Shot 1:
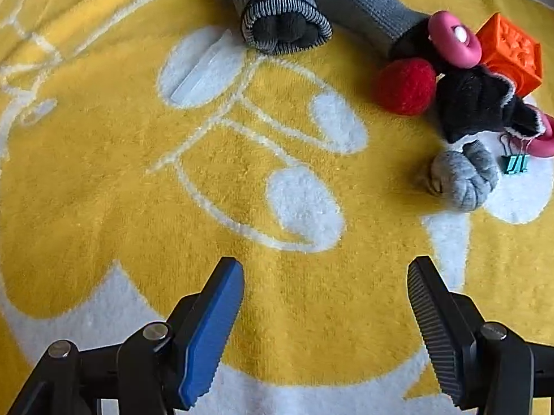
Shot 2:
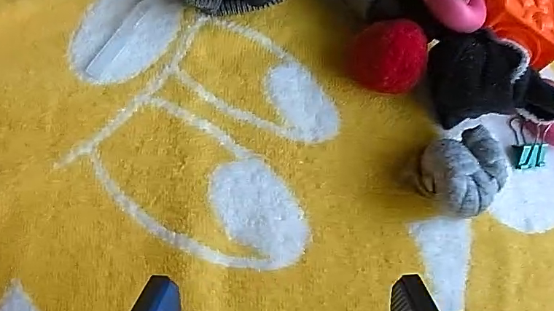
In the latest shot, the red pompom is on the right.
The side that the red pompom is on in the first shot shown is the right.
